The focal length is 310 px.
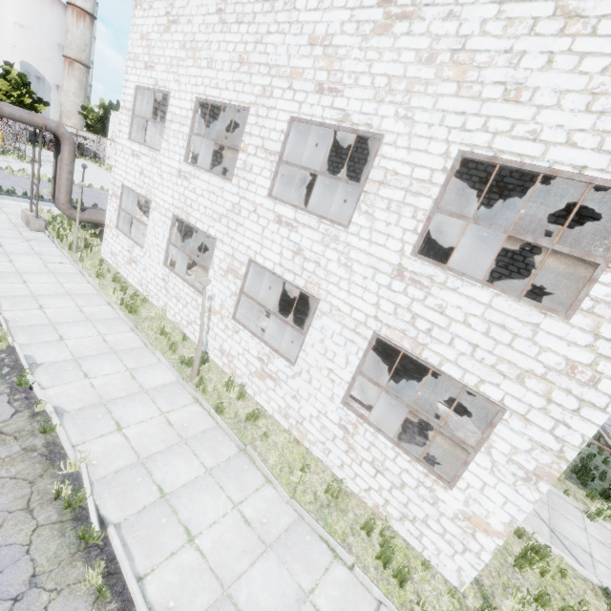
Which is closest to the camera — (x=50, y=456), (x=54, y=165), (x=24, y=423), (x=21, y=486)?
(x=21, y=486)

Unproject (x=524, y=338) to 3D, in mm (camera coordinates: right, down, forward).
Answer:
(3844, 578, 5359)

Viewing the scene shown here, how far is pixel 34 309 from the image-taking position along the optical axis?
984 centimetres

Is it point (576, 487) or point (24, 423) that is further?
point (576, 487)

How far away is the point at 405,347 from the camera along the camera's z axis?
6.62 metres

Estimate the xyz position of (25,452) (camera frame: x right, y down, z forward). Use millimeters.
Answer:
(-5363, 2823, 5848)

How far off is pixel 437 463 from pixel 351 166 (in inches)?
589

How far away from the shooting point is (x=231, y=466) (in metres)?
7.11

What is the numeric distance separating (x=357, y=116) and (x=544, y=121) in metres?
3.58

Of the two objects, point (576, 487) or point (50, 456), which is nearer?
point (50, 456)

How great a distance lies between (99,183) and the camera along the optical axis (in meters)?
32.8

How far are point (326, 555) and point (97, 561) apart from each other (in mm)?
3967

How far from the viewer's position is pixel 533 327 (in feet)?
17.3

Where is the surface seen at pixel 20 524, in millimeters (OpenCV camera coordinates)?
(-4537, 3488, 4863)

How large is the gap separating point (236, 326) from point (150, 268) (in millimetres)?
5643

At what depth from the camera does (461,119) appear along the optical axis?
5.71 metres

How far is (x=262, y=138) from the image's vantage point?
867 cm

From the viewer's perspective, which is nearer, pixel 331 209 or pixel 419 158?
pixel 419 158

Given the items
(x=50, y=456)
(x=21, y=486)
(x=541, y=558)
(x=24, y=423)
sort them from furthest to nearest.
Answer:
1. (x=541, y=558)
2. (x=24, y=423)
3. (x=50, y=456)
4. (x=21, y=486)

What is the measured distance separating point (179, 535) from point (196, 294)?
24.1ft

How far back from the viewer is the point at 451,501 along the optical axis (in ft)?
20.6

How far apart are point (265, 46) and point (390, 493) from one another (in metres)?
11.9

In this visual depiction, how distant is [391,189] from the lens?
657 centimetres
